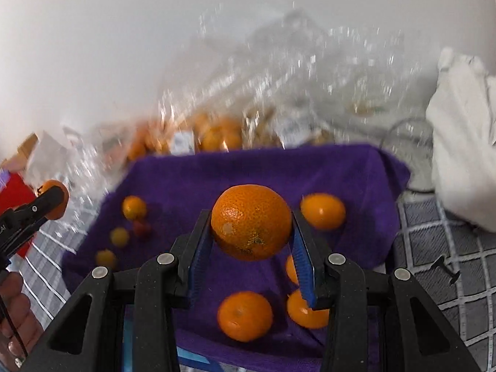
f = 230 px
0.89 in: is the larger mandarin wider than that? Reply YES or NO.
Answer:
YES
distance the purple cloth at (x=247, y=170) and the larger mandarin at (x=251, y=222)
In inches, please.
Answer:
6.4
